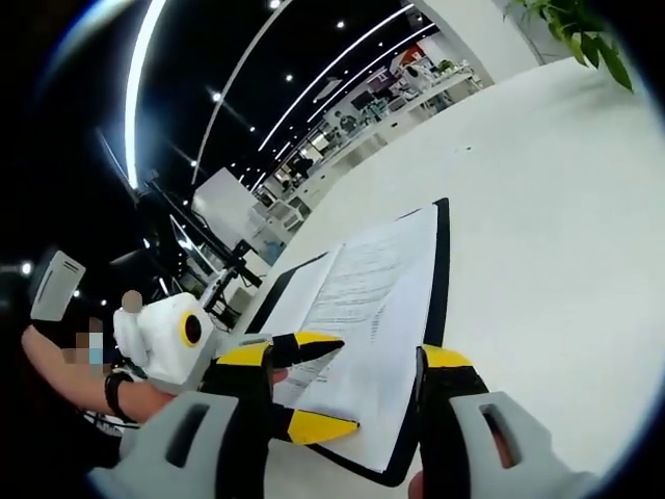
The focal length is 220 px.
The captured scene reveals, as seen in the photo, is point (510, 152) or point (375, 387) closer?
point (375, 387)

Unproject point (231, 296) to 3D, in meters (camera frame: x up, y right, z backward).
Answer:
(-0.398, -1.022, -1.852)

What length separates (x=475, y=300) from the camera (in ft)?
0.478

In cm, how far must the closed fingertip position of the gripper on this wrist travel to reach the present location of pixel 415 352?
5.6

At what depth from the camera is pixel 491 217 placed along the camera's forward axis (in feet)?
0.610

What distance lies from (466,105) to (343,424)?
0.879 metres

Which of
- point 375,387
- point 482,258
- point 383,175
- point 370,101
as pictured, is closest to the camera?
point 375,387

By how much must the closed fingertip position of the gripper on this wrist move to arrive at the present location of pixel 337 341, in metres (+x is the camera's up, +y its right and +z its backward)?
(-0.025, -0.007, -0.082)

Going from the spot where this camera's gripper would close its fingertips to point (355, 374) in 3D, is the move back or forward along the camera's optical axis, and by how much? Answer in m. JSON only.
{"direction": "forward", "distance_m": 0.042}

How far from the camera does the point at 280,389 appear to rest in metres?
0.222

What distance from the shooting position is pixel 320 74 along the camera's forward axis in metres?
3.804

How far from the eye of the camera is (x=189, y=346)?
12.3 centimetres

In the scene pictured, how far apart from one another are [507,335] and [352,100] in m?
6.139

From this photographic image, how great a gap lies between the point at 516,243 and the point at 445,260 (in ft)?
0.246

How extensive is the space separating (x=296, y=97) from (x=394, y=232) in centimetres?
541.4

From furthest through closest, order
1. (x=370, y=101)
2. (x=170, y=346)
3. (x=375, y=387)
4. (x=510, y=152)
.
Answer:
(x=370, y=101) > (x=510, y=152) > (x=375, y=387) > (x=170, y=346)

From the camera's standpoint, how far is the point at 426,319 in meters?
0.165

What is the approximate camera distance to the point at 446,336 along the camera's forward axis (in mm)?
145

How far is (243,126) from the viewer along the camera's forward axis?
3848 millimetres

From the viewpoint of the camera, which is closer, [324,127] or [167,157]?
[167,157]

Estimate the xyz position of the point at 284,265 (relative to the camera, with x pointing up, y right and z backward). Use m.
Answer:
(-0.035, -0.173, -0.660)

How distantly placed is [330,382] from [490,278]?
0.547 ft

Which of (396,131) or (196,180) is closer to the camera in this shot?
(396,131)

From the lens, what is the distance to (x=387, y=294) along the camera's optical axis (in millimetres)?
221

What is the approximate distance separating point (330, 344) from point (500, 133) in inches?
17.00

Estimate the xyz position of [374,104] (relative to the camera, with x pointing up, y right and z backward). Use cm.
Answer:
(379.5, 86.4, -460.0)

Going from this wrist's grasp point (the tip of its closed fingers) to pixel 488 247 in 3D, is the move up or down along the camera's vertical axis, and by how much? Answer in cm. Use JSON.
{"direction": "up", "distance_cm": 6.7}
